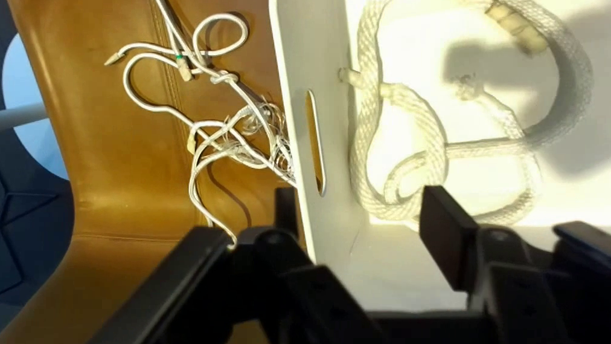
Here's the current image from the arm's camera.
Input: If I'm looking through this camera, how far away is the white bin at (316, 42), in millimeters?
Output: Close to 382 mm.
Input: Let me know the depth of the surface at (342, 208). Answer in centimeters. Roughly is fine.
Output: Looks like 46 cm.
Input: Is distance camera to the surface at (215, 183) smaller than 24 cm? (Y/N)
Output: N.
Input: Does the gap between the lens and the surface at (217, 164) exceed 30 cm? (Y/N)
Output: Y.
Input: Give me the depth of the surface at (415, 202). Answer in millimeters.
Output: Looks like 484 mm.
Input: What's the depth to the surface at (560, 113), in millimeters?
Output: It's 417 mm away.
